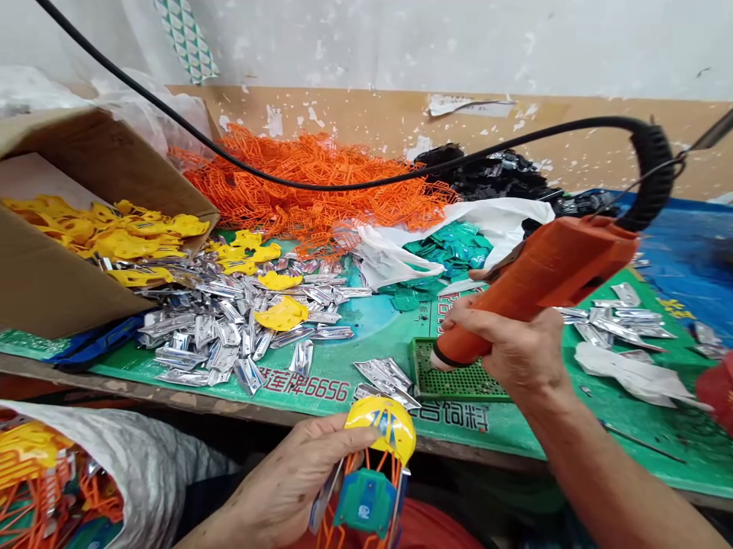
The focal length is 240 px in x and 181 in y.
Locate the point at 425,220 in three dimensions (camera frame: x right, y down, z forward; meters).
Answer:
(0.124, -0.151, 0.511)

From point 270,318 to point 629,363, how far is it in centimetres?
49.0

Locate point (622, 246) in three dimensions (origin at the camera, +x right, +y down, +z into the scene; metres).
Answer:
(0.127, -0.018, 0.118)

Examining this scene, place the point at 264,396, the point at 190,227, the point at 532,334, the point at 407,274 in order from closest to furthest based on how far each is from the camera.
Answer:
the point at 532,334 < the point at 264,396 < the point at 407,274 < the point at 190,227

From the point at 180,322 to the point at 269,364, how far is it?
6.03 inches

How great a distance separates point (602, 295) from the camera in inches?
17.16

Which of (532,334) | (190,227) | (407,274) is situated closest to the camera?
(532,334)

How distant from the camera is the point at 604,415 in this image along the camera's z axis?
0.266m

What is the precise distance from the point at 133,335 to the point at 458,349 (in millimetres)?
421

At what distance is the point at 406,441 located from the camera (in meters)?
0.210

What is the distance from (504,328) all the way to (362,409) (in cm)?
16.9

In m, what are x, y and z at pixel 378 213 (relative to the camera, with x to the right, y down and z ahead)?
(0.024, -0.159, 0.479)

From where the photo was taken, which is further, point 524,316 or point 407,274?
point 407,274

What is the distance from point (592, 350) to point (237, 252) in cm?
63.7

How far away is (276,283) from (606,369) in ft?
1.620

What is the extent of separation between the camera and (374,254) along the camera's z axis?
45.6 cm

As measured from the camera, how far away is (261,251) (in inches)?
20.00

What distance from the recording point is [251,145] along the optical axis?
60.3 centimetres

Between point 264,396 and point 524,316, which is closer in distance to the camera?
point 524,316

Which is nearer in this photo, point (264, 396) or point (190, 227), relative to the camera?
point (264, 396)

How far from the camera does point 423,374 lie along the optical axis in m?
0.292

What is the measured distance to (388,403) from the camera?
233mm

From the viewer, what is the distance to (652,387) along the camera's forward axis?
0.281 metres
